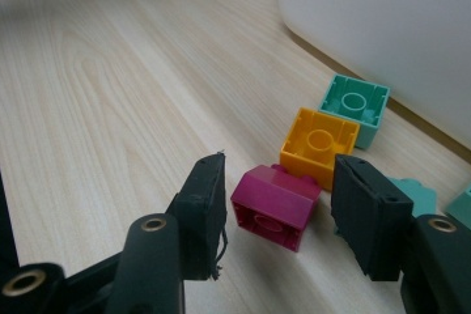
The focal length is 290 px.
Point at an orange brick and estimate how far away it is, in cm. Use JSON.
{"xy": [318, 139], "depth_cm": 14.3}
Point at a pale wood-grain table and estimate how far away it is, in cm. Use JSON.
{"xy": [110, 98], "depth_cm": 19.5}
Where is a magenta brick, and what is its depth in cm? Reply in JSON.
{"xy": [275, 204], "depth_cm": 11.2}
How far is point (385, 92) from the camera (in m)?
0.155
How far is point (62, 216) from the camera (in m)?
0.147
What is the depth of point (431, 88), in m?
0.144
